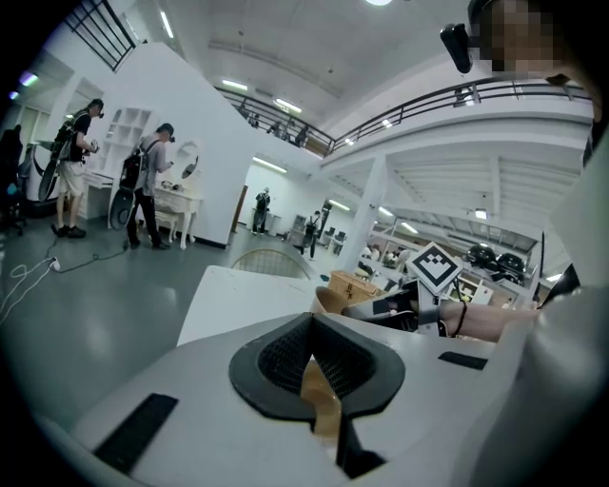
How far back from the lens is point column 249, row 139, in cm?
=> 208.2 cm.
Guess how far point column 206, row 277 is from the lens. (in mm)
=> 378 mm.
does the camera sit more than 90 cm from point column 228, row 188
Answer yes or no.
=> Yes.
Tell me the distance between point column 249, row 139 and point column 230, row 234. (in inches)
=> 87.4 in.
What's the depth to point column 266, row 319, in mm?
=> 315 mm.
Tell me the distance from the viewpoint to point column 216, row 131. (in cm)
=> 177.2 cm.
